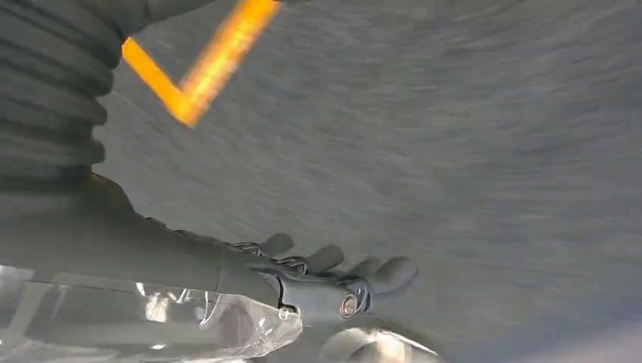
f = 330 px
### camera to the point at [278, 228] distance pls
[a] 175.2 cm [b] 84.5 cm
b

